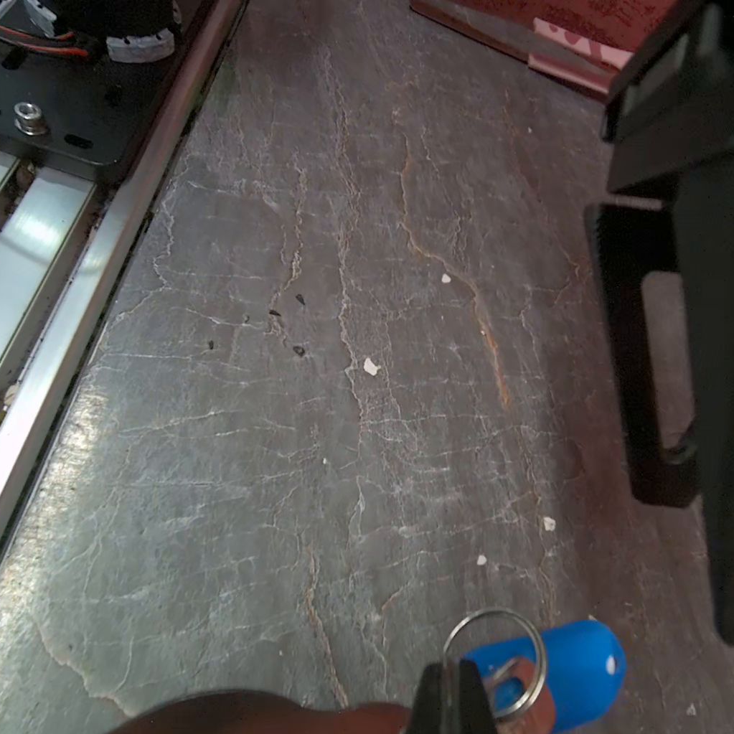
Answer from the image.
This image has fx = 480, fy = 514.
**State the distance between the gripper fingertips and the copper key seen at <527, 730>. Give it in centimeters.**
1.9 cm

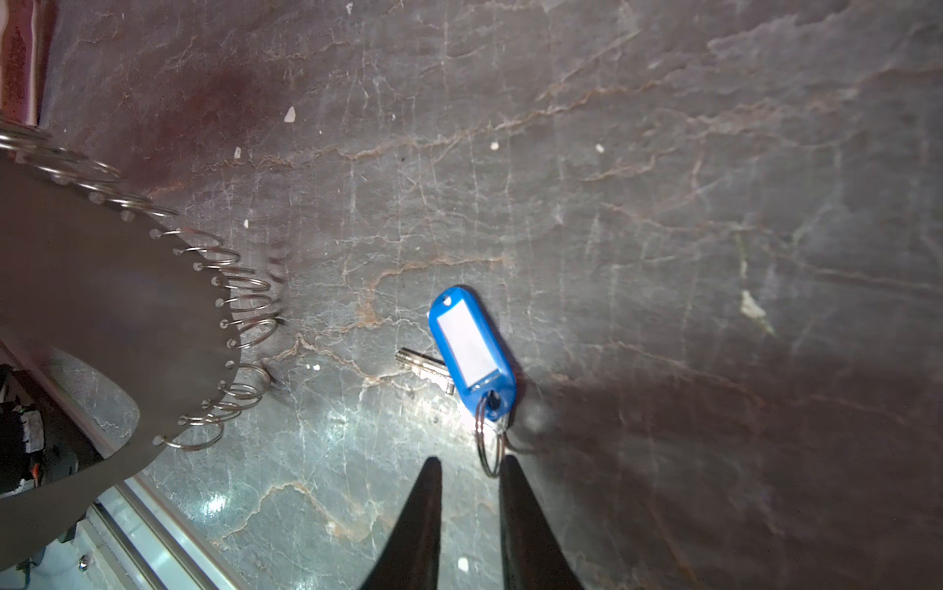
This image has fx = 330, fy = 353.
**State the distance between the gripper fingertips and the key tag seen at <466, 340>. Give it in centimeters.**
4.3 cm

